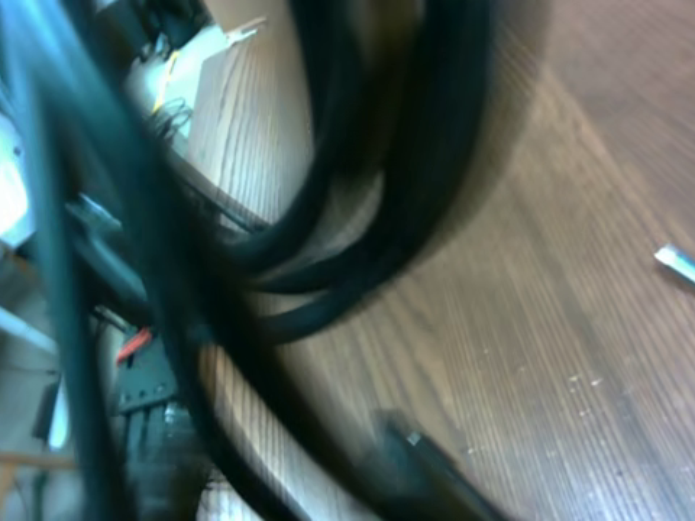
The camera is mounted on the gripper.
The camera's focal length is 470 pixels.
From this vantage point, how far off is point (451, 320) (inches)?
About 13.3 in from the camera.
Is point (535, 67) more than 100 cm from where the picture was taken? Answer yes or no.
no
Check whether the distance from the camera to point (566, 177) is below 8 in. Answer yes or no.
no
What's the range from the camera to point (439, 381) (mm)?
Maybe 314 mm.
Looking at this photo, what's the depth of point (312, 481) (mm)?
Looks like 303 mm.
